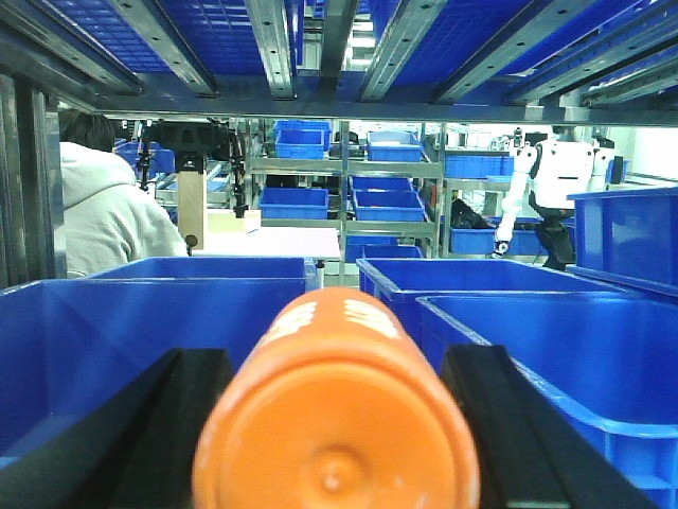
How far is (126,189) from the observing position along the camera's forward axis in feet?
4.732

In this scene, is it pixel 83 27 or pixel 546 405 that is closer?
pixel 546 405

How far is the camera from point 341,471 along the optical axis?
0.263 ft

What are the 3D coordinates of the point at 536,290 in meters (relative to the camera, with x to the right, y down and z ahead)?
(0.384, 0.111, 0.982)

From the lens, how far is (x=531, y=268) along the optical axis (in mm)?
1010

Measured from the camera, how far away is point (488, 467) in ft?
0.257

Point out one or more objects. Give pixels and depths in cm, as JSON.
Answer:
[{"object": "orange can", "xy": [334, 425], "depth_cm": 8.2}]

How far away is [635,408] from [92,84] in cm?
97.6

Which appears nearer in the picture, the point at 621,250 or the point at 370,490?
the point at 370,490

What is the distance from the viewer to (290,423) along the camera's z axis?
8.1cm

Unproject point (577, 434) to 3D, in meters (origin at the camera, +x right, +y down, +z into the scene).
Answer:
(0.040, 0.033, 0.085)

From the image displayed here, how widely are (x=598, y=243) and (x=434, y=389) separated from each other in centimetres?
105.6

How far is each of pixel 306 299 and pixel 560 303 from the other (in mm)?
618

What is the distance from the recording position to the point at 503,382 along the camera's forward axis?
0.099 m

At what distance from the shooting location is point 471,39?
0.722 meters

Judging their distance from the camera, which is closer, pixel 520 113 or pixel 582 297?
pixel 582 297

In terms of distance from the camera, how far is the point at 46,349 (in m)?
0.621

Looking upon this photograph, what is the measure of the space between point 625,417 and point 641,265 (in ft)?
1.039
